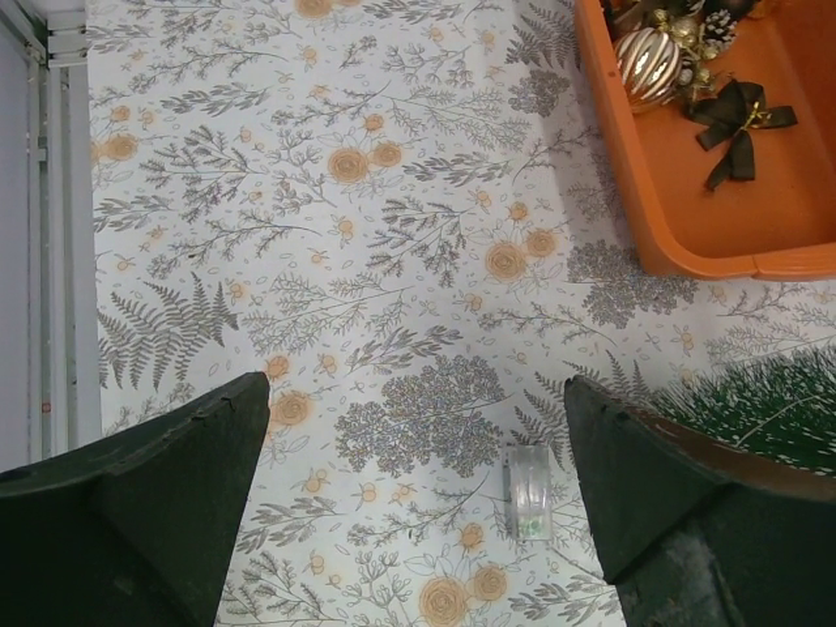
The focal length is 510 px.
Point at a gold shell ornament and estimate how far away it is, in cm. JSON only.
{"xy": [648, 58], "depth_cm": 46.5}
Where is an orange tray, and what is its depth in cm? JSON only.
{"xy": [767, 227], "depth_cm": 49.8}
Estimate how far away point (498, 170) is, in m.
0.515
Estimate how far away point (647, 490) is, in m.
0.094
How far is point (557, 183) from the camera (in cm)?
51.6
